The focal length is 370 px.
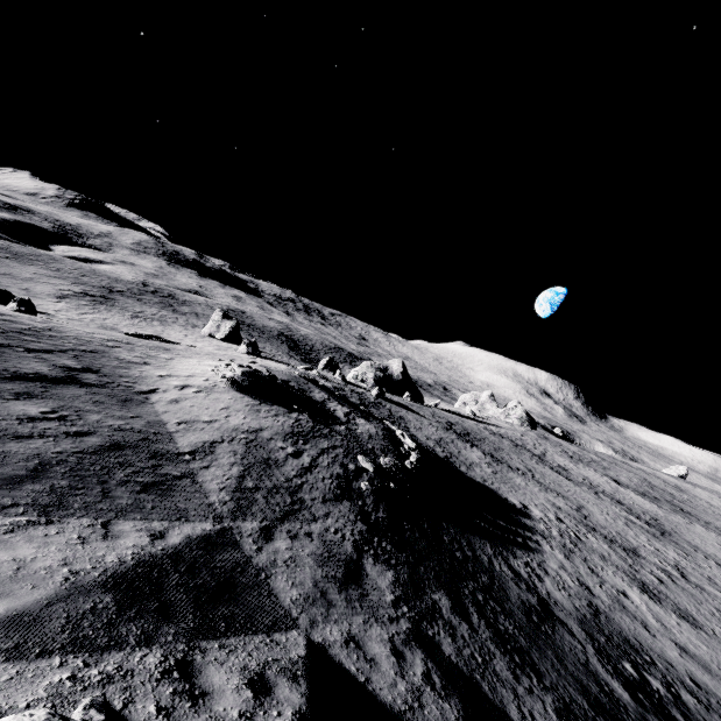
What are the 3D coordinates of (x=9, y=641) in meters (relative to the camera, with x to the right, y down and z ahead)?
(-4.03, 3.23, 4.30)

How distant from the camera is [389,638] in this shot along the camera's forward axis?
8.80 metres

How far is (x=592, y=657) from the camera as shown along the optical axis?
1306cm

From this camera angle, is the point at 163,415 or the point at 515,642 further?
the point at 163,415

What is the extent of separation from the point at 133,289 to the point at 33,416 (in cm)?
7264

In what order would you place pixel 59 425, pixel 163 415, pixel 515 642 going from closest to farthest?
pixel 59 425 < pixel 515 642 < pixel 163 415

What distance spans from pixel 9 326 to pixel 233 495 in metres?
14.1

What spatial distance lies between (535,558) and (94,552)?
67.0 ft

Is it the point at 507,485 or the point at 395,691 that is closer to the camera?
the point at 395,691

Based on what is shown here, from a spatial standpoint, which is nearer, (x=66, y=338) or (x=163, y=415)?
(x=163, y=415)

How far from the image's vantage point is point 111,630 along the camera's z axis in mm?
5179

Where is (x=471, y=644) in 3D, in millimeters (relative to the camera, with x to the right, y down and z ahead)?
(3065, 7887, 10352)

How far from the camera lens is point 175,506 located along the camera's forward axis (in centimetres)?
990

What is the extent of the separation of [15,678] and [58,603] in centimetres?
133

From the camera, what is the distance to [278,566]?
9498mm

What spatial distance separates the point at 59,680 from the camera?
13.3 feet

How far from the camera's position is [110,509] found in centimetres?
850

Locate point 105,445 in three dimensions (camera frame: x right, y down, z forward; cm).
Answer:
(-733, 245, 1072)

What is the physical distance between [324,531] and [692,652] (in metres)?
18.1

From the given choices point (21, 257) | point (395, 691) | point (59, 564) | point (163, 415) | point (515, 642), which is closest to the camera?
point (59, 564)

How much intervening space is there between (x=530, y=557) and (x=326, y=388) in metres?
18.8

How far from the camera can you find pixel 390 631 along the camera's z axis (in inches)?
359

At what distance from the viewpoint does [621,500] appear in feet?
152
